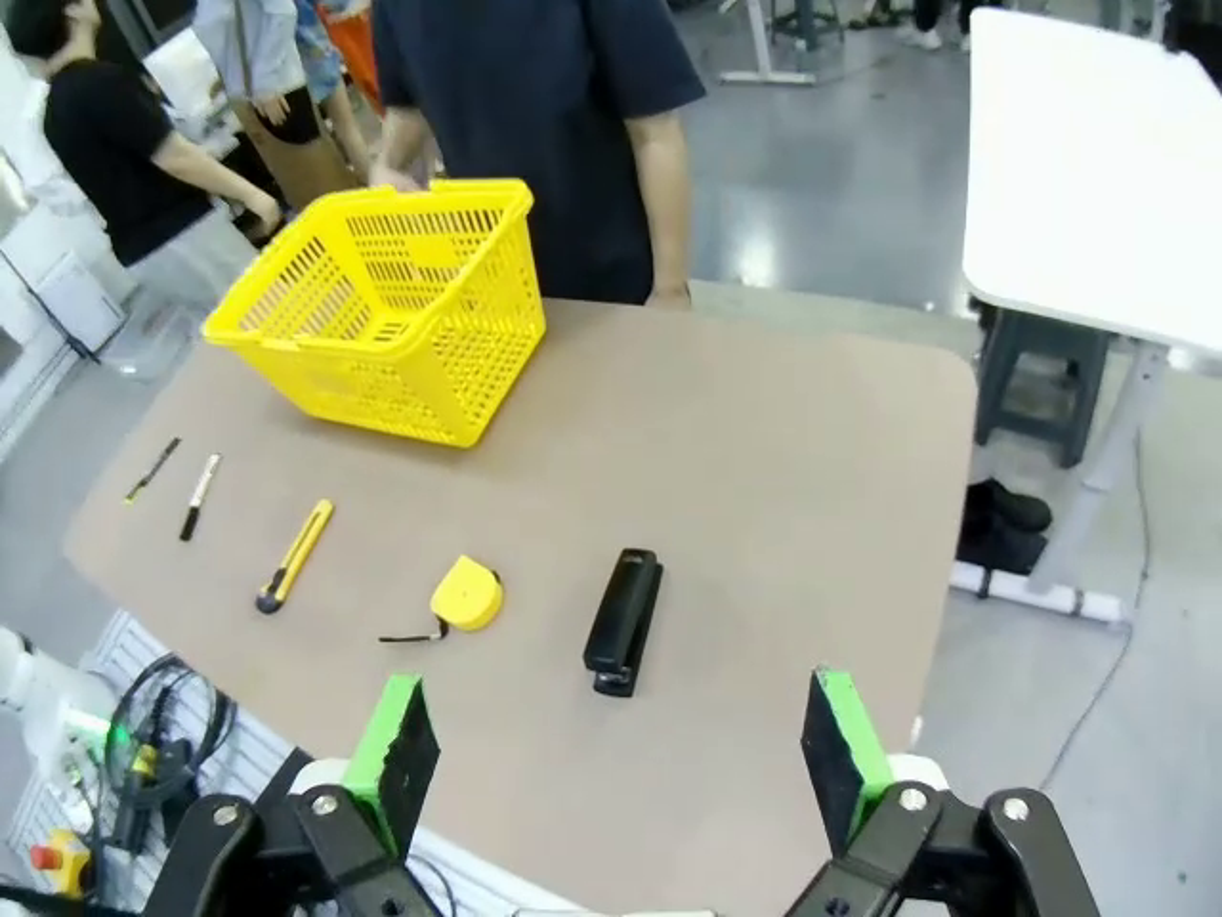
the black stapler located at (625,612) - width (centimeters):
4
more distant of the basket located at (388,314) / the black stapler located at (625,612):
basket
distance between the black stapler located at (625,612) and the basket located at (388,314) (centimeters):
59
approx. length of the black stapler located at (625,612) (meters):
0.12
